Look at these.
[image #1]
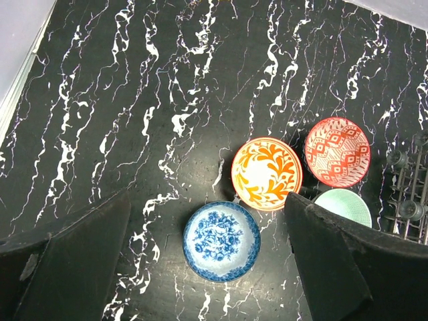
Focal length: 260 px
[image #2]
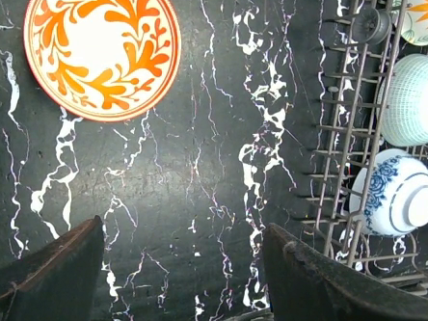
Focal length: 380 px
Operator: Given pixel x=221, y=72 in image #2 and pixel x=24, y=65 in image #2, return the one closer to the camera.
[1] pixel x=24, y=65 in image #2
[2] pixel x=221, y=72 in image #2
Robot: [1] pixel x=24, y=65 in image #2
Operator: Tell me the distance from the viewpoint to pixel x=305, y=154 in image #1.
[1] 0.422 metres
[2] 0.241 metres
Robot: [1] 0.422 metres
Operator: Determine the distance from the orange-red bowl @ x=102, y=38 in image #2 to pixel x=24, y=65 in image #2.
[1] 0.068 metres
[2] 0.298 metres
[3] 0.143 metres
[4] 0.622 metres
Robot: [1] 0.068 metres
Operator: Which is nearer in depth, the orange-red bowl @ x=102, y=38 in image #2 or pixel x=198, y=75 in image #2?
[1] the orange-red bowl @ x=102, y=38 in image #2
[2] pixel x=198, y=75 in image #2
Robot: [1] the orange-red bowl @ x=102, y=38 in image #2
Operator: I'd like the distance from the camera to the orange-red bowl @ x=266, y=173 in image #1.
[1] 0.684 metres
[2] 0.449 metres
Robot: [2] 0.449 metres
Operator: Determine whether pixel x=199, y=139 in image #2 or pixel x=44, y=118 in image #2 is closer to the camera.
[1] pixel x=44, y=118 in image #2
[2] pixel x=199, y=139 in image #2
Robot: [1] pixel x=44, y=118 in image #2
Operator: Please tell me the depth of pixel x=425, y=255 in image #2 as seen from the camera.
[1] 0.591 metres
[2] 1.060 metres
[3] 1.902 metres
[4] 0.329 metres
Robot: [1] 0.591 metres
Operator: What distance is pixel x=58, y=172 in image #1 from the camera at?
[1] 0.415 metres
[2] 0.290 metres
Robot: [1] 0.415 metres
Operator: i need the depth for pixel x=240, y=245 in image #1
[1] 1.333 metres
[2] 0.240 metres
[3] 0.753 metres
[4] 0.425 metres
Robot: [4] 0.425 metres
